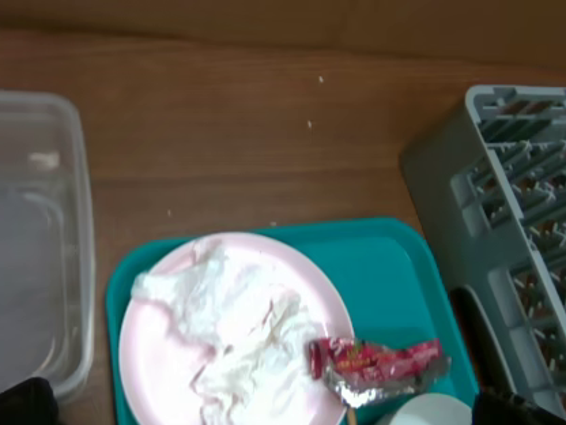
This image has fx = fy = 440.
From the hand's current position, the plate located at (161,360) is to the left.
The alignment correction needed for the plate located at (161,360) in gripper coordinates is 3.1 inches left and 5.9 inches down.
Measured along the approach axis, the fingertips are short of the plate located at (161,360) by 7.4 inches.
